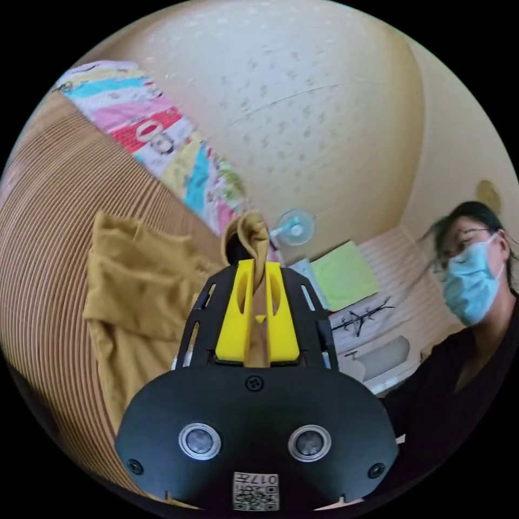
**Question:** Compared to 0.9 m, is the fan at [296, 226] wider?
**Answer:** no

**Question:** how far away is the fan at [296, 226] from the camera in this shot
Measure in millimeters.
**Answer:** 1503

